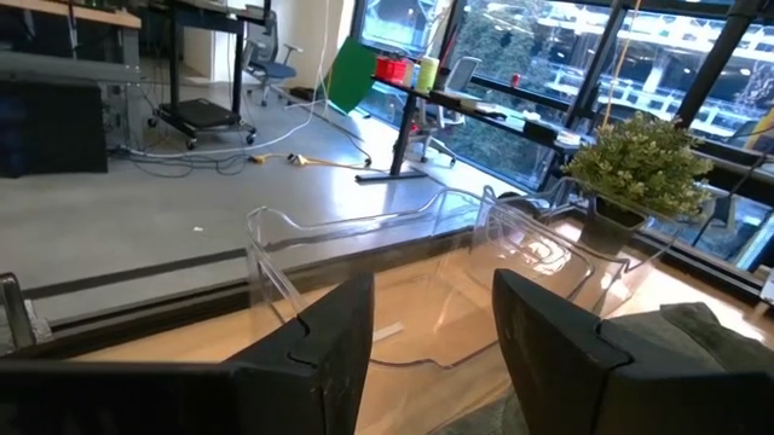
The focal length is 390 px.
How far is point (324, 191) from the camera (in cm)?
270.7
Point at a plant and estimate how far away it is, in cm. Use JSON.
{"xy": [648, 169], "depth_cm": 57.2}
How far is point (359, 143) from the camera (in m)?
3.840
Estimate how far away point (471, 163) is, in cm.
374.2
